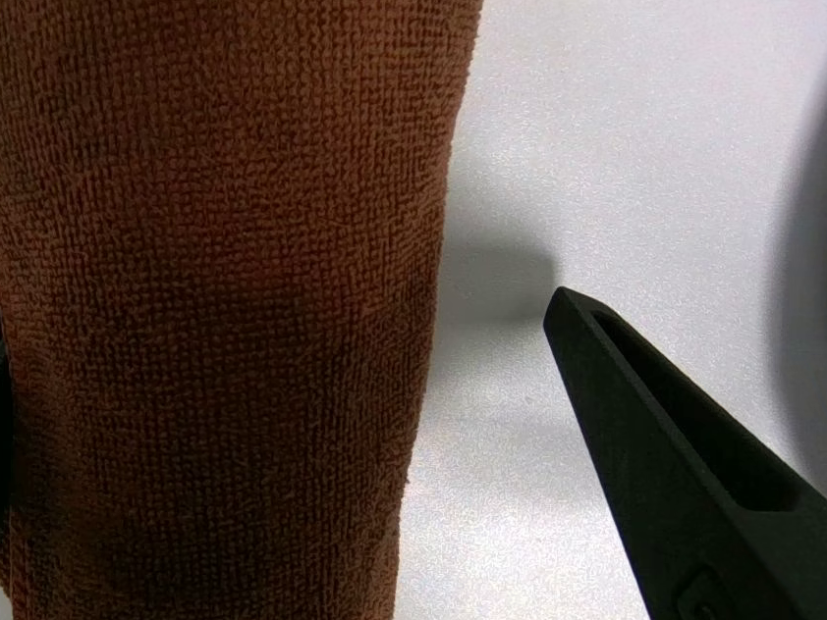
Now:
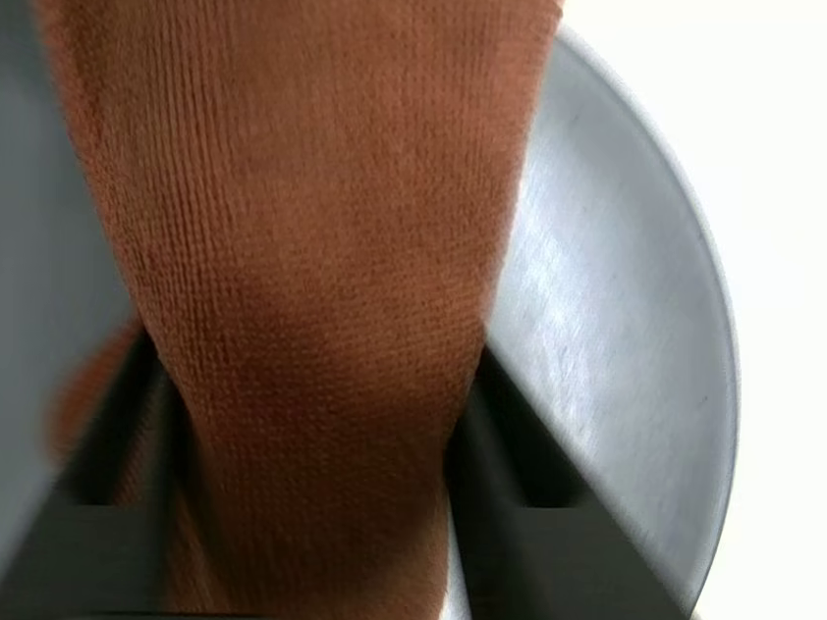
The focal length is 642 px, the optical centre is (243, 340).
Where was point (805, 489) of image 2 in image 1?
out of view
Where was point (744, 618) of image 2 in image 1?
out of view
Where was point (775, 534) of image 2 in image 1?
out of view
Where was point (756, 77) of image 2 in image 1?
out of view
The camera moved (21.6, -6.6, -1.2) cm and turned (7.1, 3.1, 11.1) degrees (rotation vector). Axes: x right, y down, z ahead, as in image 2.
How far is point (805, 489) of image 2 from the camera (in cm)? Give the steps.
In image 1: out of view, so can't triangulate
Depth ≈ 19.8 cm
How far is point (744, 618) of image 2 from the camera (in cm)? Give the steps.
In image 1: out of view, so can't triangulate
Depth ≈ 20.1 cm
